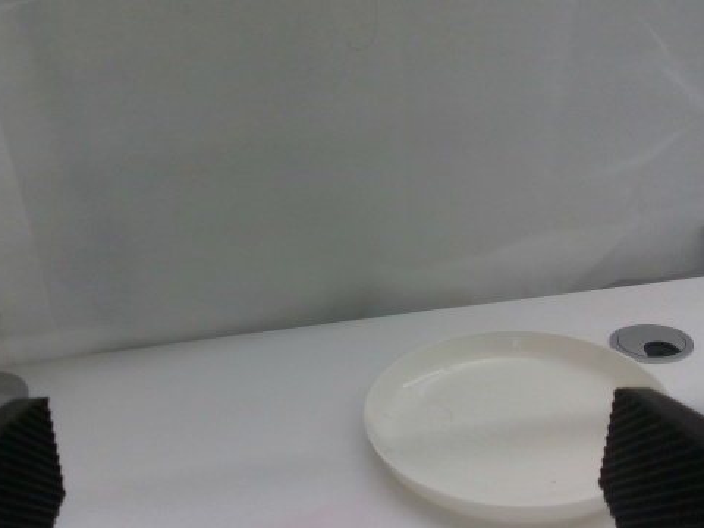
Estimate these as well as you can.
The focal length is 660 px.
What's the depth of the surface at [204, 207] in this frame? Use metres.
Answer:
around 0.580 m
Range to the surface at [106, 440]? Use metres.
Answer:
around 0.483 m
Can you tell me which is farther away, the surface at [521, 269] or the surface at [5, 446]?
Answer:
the surface at [521, 269]
please estimate depth for the surface at [12, 342]
Use metres.
Answer:
around 0.613 m
